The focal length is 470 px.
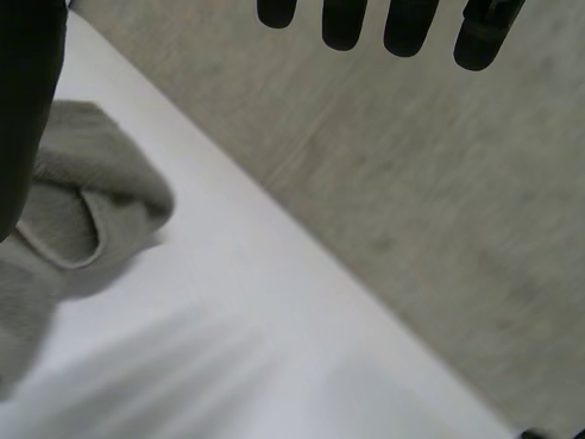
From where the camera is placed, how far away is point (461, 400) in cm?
66.5

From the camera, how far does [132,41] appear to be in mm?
878

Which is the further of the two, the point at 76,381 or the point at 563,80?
the point at 563,80

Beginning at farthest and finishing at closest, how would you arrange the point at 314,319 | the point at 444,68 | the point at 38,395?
1. the point at 444,68
2. the point at 314,319
3. the point at 38,395

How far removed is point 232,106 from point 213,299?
0.463 meters

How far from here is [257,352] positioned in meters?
0.423

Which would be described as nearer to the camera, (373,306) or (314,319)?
(314,319)

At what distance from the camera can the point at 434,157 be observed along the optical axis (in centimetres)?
70.5

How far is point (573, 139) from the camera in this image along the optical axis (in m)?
0.641

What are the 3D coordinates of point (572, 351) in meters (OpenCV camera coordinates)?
(0.380, 0.180, 0.666)

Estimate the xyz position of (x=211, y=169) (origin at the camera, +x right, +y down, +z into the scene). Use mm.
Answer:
(-126, -77, 715)

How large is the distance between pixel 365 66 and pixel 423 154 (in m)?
0.162

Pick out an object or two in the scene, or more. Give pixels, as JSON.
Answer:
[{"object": "grey towel", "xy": [23, 265]}]

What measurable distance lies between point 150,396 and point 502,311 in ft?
1.808

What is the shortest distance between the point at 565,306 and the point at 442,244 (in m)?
0.176

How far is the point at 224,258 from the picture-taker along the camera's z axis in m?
0.517

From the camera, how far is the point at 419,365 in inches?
25.78

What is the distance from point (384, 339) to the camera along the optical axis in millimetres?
648
